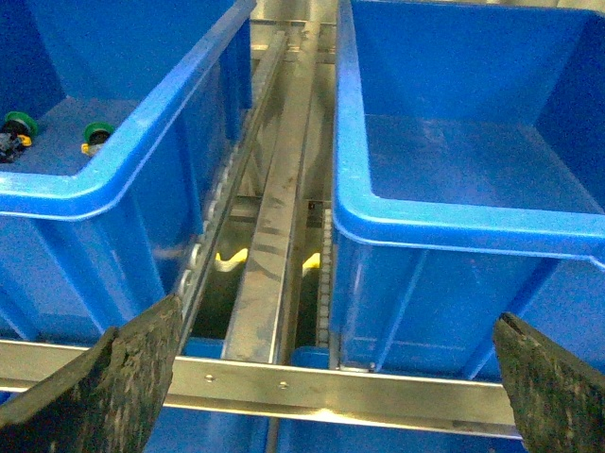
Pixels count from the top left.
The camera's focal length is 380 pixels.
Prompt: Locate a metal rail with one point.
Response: column 269, row 237

